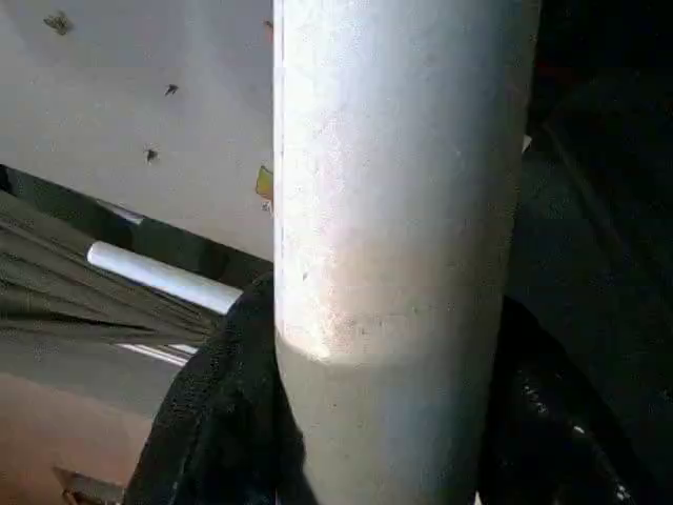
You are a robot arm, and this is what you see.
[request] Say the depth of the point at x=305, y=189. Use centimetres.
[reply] The camera is 6.4 centimetres from the point at x=305, y=189.
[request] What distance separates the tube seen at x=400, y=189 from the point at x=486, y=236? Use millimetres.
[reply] 16 millimetres or so.
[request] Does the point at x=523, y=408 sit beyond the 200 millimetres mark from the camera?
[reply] no
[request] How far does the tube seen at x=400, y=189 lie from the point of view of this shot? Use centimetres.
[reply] I'd say 5.9 centimetres.
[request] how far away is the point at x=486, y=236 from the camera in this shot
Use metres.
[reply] Somewhere near 0.064 metres.
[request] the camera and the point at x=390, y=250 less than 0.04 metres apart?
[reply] no
